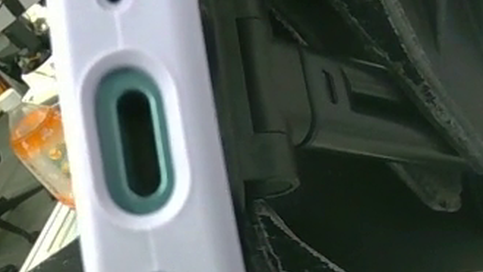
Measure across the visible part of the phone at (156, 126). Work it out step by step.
True size ≈ 1.7 cm
Opposite edges: (68, 141), (215, 117)
Size in the image = √((215 - 68)² + (141 - 117)²) = 149 px
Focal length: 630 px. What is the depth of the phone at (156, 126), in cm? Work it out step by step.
Distance from the camera = focal length · true size / size in the image = 630 · 1.7 / 149 = 7.2 cm
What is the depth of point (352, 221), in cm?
18.0
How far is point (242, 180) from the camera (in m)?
0.126
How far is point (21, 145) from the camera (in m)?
0.851
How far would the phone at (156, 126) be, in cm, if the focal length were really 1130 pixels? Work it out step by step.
Distance from the camera = focal length · true size / size in the image = 1130 · 1.7 / 149 = 12.9 cm
